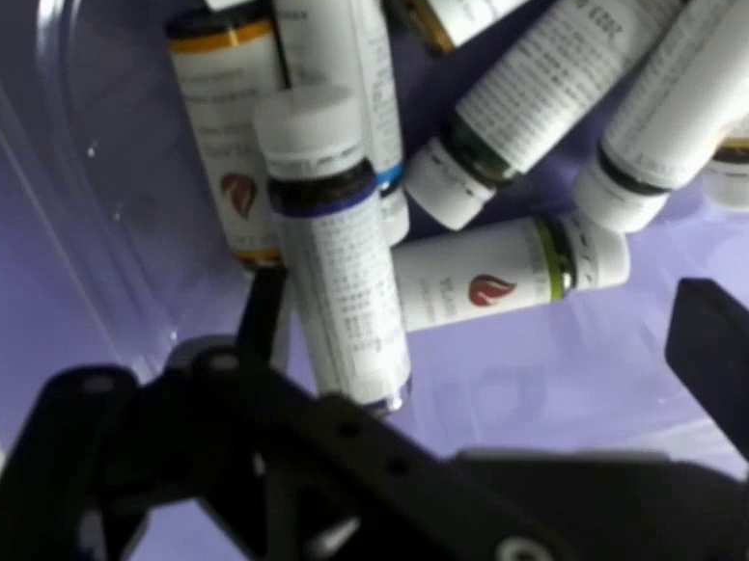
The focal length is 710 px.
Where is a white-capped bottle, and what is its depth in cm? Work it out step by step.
Location: (499, 268)
Opposite edges: (503, 223), (521, 308)
Apparent span = √((521 − 503)² + (308 − 223)²) = 87 px
Physical span ≈ 2.3 cm
Depth = focal length × physical span ÷ apparent span = 710 × 2.3 ÷ 87 = 18.8 cm
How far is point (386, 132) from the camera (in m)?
0.16
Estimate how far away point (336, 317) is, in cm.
16.0
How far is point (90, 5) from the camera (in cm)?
16.8
